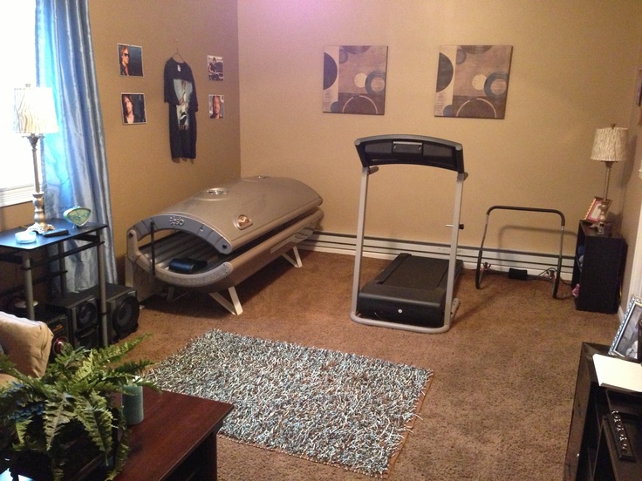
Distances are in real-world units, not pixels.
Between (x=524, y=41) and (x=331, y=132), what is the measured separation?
1.74 metres

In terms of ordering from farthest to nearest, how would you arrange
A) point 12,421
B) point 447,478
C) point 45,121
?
point 45,121, point 447,478, point 12,421

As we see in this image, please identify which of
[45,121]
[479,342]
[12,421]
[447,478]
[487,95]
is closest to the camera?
[12,421]

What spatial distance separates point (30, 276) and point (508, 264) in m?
3.70

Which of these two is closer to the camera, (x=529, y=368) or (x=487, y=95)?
(x=529, y=368)

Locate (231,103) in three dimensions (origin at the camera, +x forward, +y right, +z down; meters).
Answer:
(5.21, -0.81, -1.24)

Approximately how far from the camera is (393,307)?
3.73 meters

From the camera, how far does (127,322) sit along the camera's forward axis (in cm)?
350

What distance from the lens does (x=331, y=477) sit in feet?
7.41

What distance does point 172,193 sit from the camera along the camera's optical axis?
444cm

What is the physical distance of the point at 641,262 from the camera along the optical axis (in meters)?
3.29

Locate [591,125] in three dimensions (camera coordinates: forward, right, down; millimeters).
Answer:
(4539, 2126, -907)

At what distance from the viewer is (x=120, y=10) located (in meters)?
3.71

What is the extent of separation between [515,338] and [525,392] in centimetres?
70

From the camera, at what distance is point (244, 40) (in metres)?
5.23

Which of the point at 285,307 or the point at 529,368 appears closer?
the point at 529,368

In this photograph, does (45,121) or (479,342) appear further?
(479,342)

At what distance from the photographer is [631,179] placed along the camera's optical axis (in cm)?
406

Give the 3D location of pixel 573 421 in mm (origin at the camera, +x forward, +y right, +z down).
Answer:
(2139, 934, 669)

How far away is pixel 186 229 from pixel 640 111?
318cm

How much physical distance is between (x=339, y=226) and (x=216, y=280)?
200 centimetres

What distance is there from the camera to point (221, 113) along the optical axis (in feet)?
16.6

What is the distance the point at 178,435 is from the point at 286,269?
3.10 meters
